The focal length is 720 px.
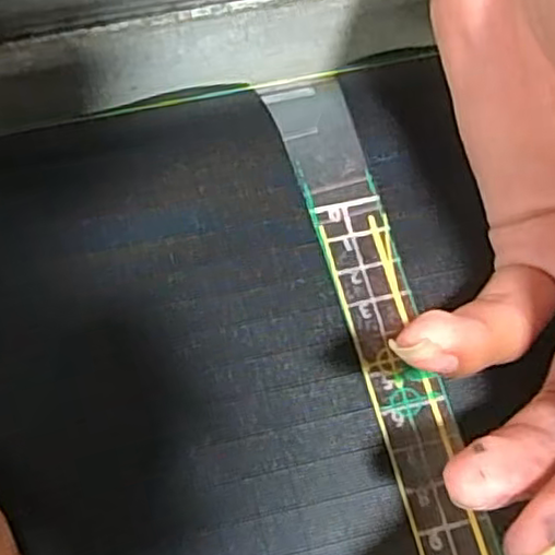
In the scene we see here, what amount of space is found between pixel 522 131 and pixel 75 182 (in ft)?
0.393

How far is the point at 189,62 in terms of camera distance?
0.821ft

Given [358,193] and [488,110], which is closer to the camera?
[488,110]

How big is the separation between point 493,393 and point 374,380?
2.9 centimetres

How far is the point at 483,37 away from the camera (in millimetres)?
161

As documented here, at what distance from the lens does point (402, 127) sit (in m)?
0.211

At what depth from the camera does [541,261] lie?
0.163m

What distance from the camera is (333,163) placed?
8.20 inches

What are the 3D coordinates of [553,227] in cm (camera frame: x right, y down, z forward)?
(6.4, -1.1, 16.4)

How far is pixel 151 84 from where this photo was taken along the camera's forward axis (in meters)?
0.255

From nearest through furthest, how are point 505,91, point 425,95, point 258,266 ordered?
point 505,91, point 258,266, point 425,95

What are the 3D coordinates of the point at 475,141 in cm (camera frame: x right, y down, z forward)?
(4.8, -3.2, 17.7)

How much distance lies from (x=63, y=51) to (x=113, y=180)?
0.178 ft

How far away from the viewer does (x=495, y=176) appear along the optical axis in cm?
17.6

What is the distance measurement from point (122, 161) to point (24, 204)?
1.15 inches

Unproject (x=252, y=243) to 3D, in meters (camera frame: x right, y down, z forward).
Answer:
(-0.006, -0.008, 0.196)

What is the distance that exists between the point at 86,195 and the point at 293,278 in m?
0.063

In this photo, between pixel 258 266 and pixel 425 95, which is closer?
pixel 258 266

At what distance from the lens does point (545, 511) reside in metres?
0.109

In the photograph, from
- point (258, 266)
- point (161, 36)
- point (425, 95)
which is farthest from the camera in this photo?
point (161, 36)

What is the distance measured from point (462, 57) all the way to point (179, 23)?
0.105 metres

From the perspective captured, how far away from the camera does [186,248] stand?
197 millimetres

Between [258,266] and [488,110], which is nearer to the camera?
[488,110]
